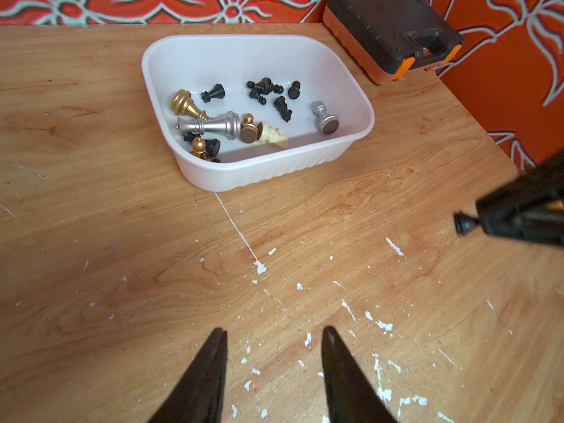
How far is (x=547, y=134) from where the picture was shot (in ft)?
1.593

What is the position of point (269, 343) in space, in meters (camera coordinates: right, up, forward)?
(-0.012, -0.110, 0.216)

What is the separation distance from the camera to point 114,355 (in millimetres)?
178

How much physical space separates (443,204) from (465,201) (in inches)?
1.99

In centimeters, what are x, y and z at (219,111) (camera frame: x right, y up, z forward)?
(-8.0, 12.1, 29.9)

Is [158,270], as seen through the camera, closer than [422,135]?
Yes

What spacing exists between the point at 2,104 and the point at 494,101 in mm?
817

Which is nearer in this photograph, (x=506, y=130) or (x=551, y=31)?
(x=551, y=31)

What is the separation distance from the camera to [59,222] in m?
0.200

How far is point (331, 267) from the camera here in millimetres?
265

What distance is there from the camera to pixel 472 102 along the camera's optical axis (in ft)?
1.846

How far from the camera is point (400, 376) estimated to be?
0.240m

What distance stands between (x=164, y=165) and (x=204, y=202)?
0.059 metres

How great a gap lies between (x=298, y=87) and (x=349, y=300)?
274 millimetres

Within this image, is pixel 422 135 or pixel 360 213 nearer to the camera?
pixel 360 213

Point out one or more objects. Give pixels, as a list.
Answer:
- storage box (259, 175)

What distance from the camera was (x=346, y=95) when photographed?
31.9 centimetres

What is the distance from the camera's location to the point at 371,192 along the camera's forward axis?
328 mm
